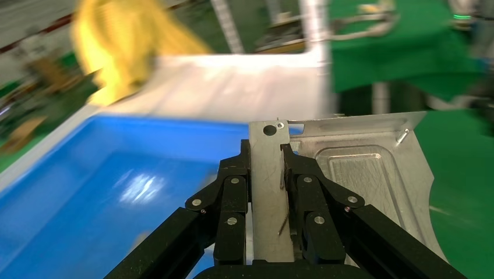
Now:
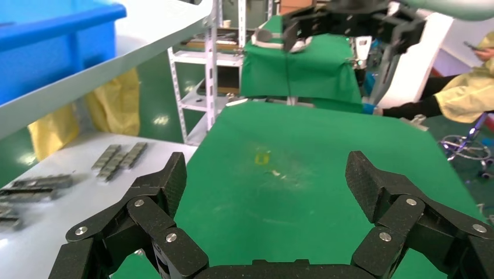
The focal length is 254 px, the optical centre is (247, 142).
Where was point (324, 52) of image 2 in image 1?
[414, 23]
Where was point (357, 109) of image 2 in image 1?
[472, 78]
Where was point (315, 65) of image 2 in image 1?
[407, 43]
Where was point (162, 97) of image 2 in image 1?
hidden
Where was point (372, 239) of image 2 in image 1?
on the gripper
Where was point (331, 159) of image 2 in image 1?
out of view
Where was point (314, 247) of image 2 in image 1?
out of view
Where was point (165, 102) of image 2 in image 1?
hidden
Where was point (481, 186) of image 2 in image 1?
out of view
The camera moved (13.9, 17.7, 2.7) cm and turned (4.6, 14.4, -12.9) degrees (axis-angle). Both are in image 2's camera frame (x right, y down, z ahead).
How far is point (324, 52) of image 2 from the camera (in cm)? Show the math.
In image 1: (414, 23)
Lens distortion: small
With the camera's turn undone = (414, 23) rotated by (-4.6, -14.4, 12.9) degrees = (348, 87)
Shift in y = 87 − 52 = 35 px
Pixels from centre = 87 − 142 = -55 px
Depth = (focal length × move down − pixels from centre × move ahead) ÷ shift = (254 × 17.7 − (-55) × 2.7) ÷ 35 = (4495.8 − (-148.5)) ÷ 35 = 4644.3 ÷ 35 = 132.7 cm
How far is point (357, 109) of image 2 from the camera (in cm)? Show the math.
In image 1: (472, 78)
Lens distortion: small
With the camera's turn undone = (472, 78) rotated by (-4.6, -14.4, 12.9) degrees = (381, 144)
Shift in y = 144 − 109 = 35 px
Pixels from centre = 144 − 142 = 2 px
Depth = (focal length × move down − pixels from centre × move ahead) ÷ shift = (254 × 17.7 − 2 × 2.7) ÷ 35 = (4495.8 − 5.4) ÷ 35 = 4490.4 ÷ 35 = 128.3 cm
